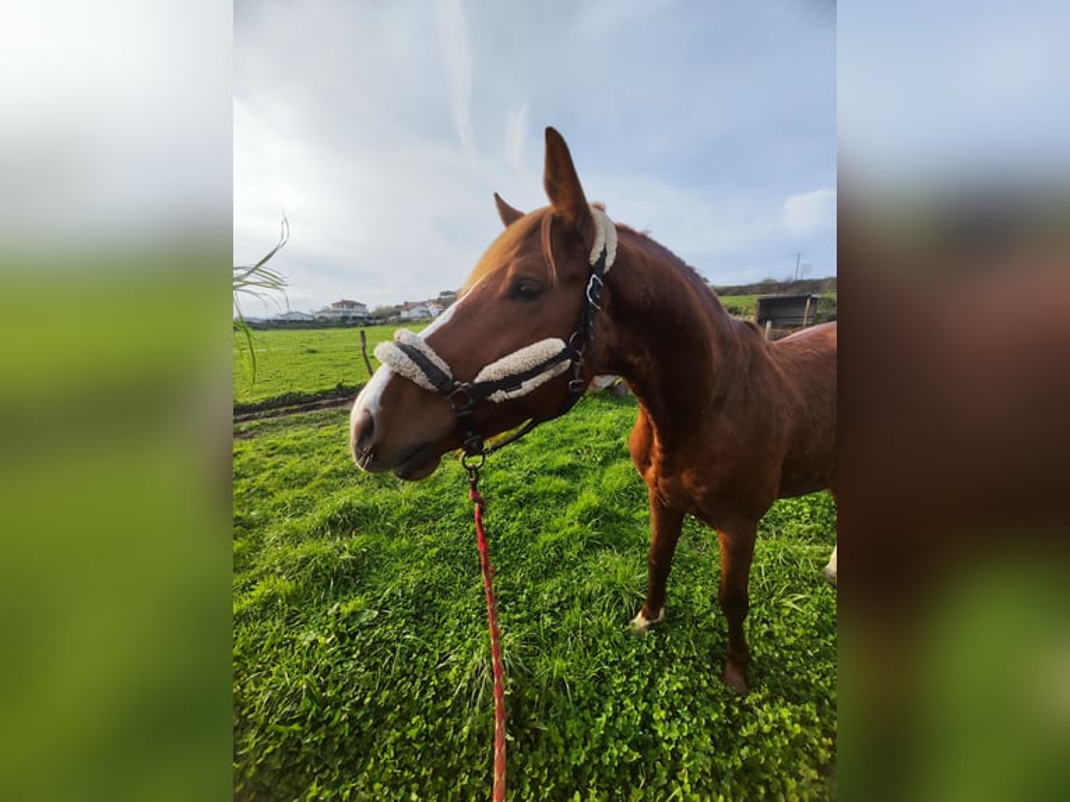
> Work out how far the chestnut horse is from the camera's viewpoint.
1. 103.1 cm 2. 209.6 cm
1.
